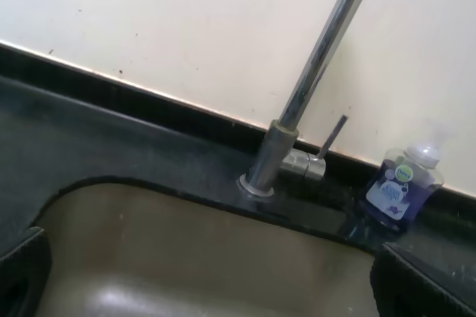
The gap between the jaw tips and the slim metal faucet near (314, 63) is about 28.6 cm.
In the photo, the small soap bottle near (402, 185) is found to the right of the gripper.
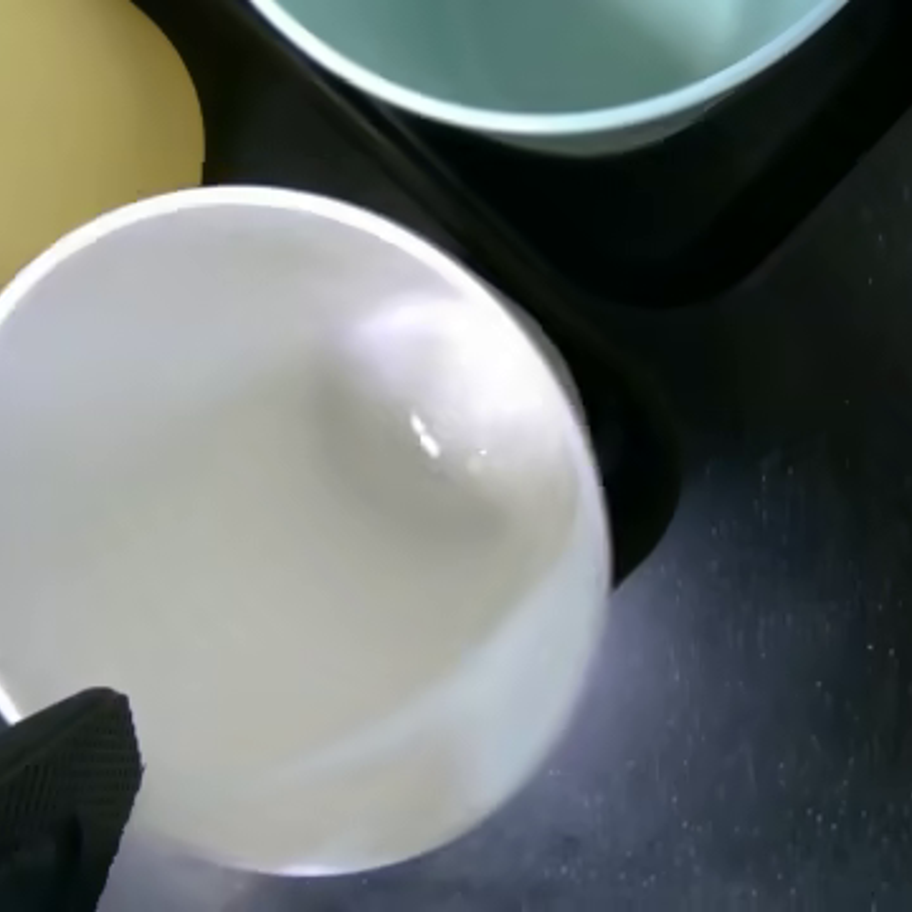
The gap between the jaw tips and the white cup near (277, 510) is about 7.2 cm.
